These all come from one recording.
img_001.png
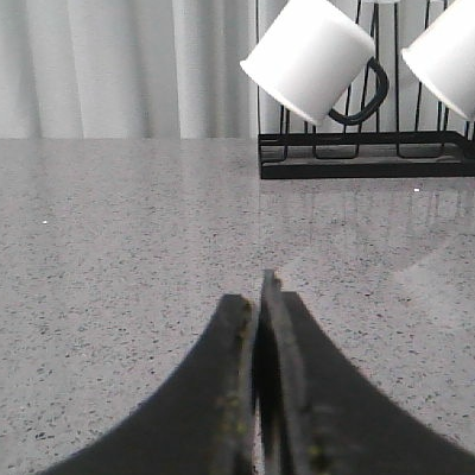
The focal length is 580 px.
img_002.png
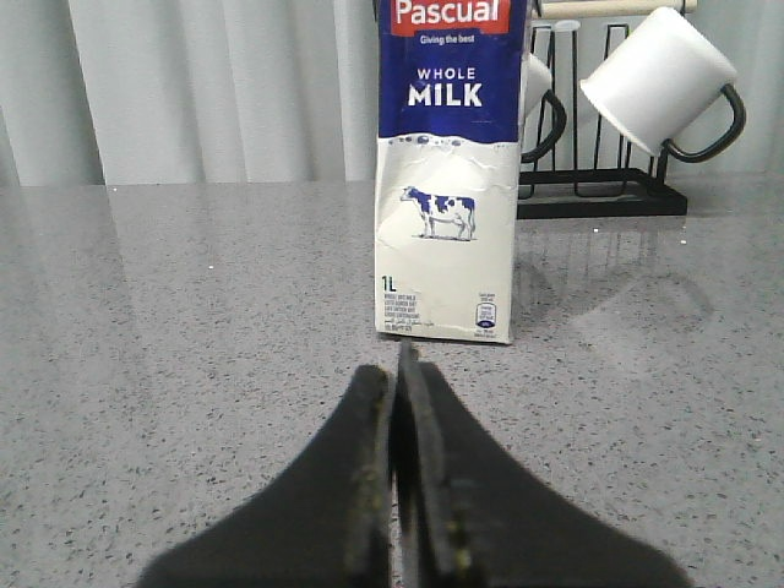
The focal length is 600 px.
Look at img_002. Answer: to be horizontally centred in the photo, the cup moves left.
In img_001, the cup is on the right.
